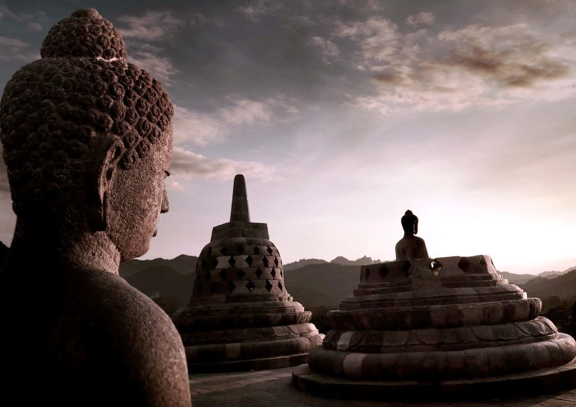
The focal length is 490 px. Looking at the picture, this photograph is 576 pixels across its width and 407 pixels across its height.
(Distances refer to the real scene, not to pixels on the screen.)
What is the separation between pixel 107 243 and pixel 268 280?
9167 mm

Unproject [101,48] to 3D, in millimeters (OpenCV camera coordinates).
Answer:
(-858, -710, 2268)

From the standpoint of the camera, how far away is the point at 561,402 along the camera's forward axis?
5281 mm

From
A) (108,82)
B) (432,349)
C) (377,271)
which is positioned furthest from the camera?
(377,271)

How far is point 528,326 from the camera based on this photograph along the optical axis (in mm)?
6508

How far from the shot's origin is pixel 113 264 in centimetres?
213

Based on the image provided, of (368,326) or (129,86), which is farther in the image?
(368,326)

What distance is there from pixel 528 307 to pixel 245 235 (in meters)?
6.40

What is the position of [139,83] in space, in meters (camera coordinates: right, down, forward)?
(-0.66, -0.54, 2.21)

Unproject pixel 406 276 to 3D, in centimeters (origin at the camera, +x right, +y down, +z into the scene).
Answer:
(168, 104, 697)

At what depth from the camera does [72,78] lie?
2052 mm

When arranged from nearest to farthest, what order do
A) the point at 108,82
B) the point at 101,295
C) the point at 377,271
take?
the point at 101,295, the point at 108,82, the point at 377,271

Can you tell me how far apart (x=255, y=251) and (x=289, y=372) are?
3173 mm

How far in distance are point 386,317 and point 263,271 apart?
4985 mm

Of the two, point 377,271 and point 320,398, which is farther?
point 377,271

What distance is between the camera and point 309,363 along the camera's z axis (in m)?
7.19

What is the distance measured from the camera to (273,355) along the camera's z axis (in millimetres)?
9826

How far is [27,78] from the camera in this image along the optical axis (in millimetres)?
2068

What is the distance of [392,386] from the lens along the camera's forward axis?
5767 millimetres

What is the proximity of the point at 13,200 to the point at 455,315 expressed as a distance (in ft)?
18.2

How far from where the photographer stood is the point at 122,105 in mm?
2115

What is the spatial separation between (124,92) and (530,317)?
6.47m

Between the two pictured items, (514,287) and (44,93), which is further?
(514,287)
